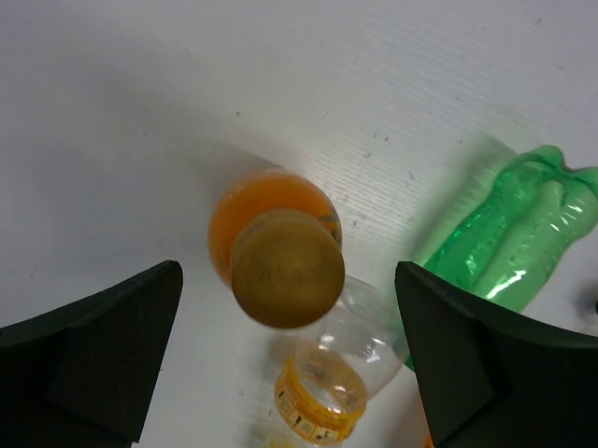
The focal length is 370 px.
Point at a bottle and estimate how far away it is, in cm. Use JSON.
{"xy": [348, 355], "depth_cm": 26.5}
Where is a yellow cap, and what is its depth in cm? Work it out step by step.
Position in the image: (287, 265)
Endpoints: (232, 268), (344, 268)
Span in pixels = 344 - 232 = 112 px
Physical span ≈ 3.7 cm
Distance = focal length * physical span / span in pixels = 370 * 3.7 / 112 = 12.2 cm
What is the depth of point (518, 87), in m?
0.24
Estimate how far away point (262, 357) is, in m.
0.25
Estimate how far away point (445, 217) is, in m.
0.26
